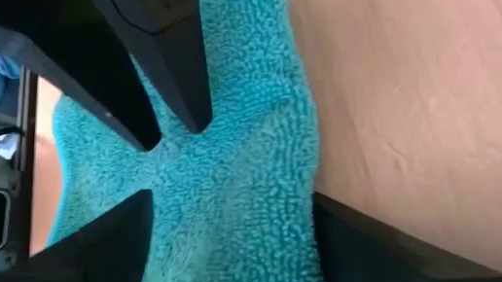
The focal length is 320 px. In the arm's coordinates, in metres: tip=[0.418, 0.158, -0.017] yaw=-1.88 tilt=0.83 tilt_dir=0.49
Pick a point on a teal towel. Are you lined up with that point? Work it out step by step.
Teal towel: at (235, 171)
Going straight down, the gripper lands at: (237, 206)
Gap right in the picture ≈ 0.002 m
Gap up in the picture ≈ 0.012 m
Picture right, in the arm's axes = (cos(yaw), sin(yaw)) = (cos(-1.88), sin(-1.88)) = (-0.304, -0.953)
Picture up, in the arm's axes = (-sin(yaw), cos(yaw)) = (0.953, -0.304)
Move = gap right × picture right + gap up × picture up = 0.002 × (-0.304, -0.953) + 0.012 × (0.953, -0.304) = (0.011, -0.006) m
Goal = tip + move = (0.418, 0.158) + (0.011, -0.006) = (0.429, 0.152) m
Distance to move = √(0.011² + (-0.006)²) = 0.013 m
Lined up (within 0.02 m)? 0.013 < 0.02, so yes
